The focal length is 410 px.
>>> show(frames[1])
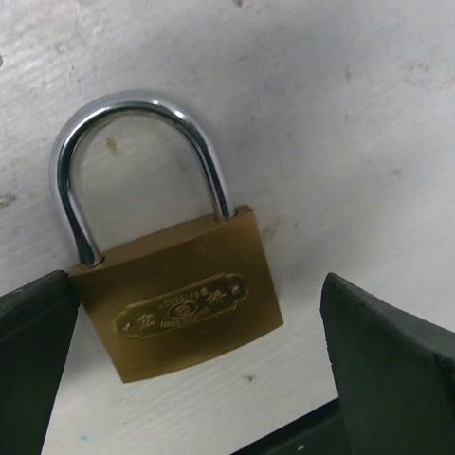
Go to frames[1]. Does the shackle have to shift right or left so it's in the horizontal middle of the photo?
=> right
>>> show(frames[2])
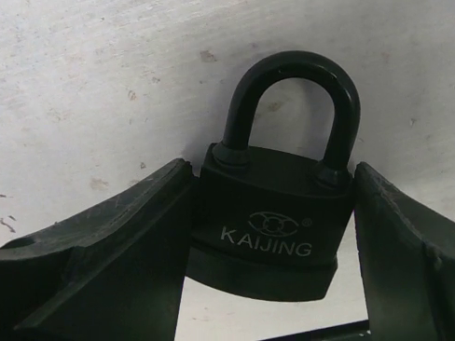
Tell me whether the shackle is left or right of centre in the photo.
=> right
